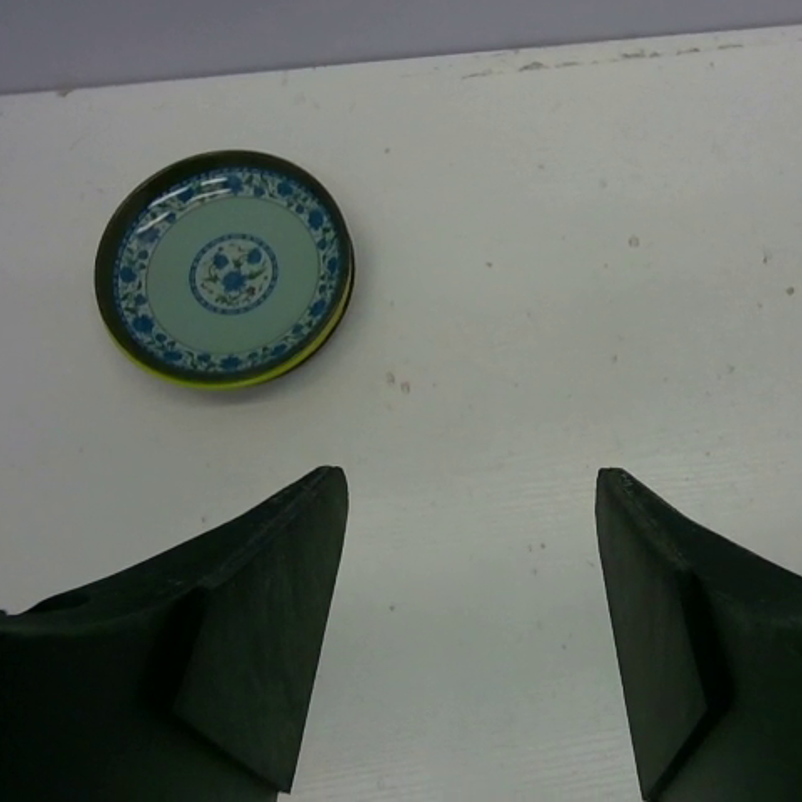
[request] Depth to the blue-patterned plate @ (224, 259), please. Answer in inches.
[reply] approximately 15.7 in
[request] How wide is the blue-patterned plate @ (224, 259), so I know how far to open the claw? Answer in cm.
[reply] approximately 15.3 cm
